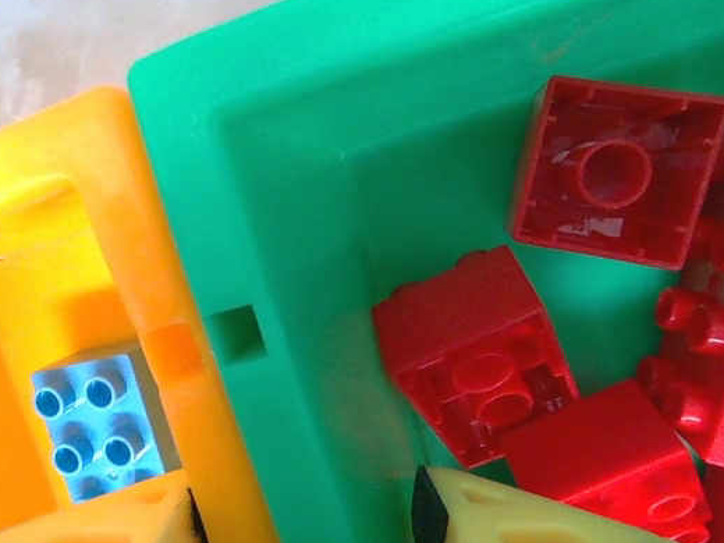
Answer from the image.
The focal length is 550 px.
camera-to-red lego at pixel (469, 344) distance (centimetres) = 11.0
farther object (the green container at pixel (327, 208) | the blue lego at pixel (105, 426)) = blue lego
the red lego at pixel (469, 344) width across (centimetres) = 3.2
range the green container at pixel (327, 208) to the red lego at pixel (469, 344) (centimetres) = 4.0
